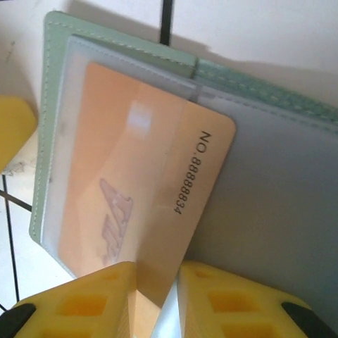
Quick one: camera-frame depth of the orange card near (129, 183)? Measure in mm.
87 mm
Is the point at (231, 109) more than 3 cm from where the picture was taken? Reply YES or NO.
YES
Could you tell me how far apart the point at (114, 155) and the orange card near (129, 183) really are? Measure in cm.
1 cm
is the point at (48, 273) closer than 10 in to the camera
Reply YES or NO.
YES
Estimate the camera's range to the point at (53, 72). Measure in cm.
10 cm
